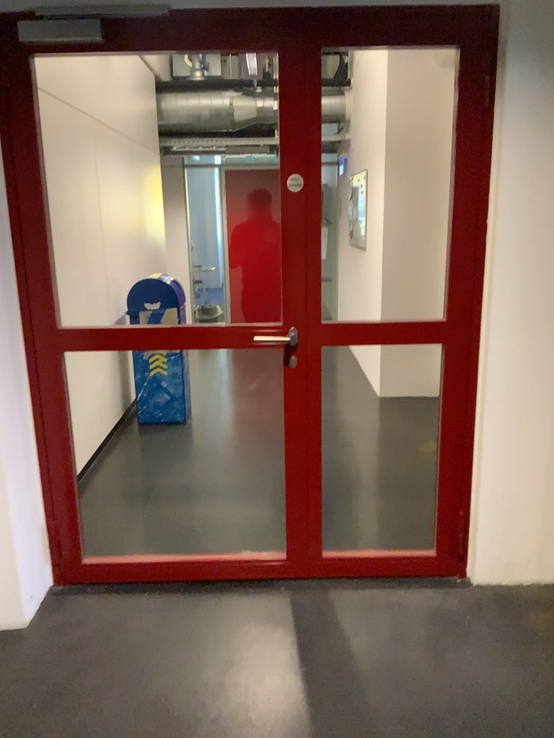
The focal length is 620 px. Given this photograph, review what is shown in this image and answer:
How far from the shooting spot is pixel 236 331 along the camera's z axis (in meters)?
2.40

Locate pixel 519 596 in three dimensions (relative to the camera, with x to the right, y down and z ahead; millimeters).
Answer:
(960, 916, 2453)

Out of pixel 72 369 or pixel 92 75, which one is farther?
pixel 92 75

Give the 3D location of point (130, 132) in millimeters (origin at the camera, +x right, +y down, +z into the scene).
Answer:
(-1172, -1853, 4871)

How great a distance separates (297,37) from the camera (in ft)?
6.93

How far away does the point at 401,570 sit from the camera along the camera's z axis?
2.59 m

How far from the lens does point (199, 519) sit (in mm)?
3166

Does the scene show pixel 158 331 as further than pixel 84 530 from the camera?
No

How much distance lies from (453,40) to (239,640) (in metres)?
2.24

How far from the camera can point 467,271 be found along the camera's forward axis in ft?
7.58

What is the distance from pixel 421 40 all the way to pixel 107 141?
109 inches

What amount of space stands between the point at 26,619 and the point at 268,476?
167 cm

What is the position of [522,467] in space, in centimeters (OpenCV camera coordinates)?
(97, 40, 245)

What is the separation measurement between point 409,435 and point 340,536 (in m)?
1.58

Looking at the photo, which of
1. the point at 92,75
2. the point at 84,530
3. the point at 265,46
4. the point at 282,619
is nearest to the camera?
the point at 265,46

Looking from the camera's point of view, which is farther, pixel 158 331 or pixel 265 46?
pixel 158 331

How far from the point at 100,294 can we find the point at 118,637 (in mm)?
2556

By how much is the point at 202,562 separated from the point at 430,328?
1.37m

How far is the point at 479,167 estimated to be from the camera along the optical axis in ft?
7.25

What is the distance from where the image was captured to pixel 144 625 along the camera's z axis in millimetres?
2316

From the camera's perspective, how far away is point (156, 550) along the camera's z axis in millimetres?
2816

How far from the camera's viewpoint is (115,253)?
4.51m

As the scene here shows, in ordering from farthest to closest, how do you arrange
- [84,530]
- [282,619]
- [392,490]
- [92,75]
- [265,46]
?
1. [92,75]
2. [392,490]
3. [84,530]
4. [282,619]
5. [265,46]
